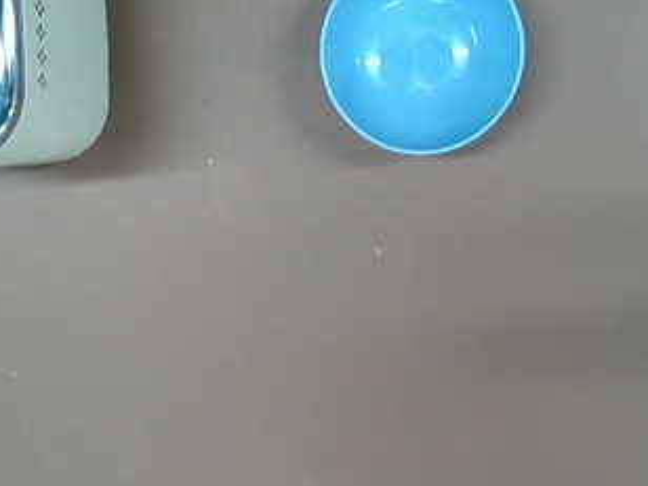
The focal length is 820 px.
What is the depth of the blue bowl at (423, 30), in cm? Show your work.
True size ≈ 13.7 cm
Edges: (320, 50), (524, 50)
Size in the image = 524 - 320 = 204 px
Distance = focal length · true size / size in the image = 820 · 13.7 / 204 = 55.1 cm
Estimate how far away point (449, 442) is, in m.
0.633
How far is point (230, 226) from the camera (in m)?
0.610
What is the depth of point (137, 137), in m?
0.600
